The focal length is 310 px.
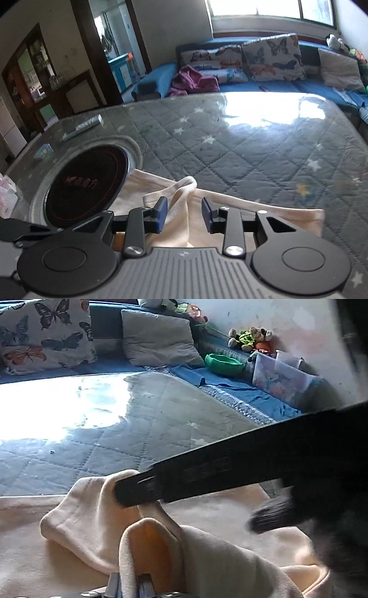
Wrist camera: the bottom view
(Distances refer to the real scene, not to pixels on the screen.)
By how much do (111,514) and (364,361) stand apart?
16.9 centimetres

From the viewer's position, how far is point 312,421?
114 millimetres

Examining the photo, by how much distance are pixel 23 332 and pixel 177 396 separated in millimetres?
1382

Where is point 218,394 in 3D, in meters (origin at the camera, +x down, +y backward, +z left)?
(-0.310, -1.745, -0.200)

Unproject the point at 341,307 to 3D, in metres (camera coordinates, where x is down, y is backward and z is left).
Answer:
(-0.062, -0.111, -0.068)

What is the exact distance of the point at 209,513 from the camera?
284 millimetres

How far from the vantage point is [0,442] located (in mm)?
312

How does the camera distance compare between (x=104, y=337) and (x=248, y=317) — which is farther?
(x=248, y=317)

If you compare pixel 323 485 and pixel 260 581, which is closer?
pixel 323 485

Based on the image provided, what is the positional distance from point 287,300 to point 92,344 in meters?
1.432

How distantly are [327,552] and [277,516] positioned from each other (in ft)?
0.103

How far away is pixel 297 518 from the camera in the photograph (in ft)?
0.478

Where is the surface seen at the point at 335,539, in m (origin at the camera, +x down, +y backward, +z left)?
(0.039, -0.129, -0.072)

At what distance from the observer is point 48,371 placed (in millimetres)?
1557

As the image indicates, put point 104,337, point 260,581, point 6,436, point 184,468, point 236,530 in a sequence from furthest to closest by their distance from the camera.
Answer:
point 104,337, point 6,436, point 236,530, point 260,581, point 184,468

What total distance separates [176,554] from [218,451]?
0.063 metres

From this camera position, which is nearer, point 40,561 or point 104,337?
point 40,561

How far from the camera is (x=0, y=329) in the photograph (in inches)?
55.06

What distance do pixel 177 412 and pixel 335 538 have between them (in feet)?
1.277

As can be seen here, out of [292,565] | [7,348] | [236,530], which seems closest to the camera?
[292,565]

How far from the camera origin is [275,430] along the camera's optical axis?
0.116m

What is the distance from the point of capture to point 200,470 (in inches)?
4.99

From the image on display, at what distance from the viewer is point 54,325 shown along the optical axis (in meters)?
1.597
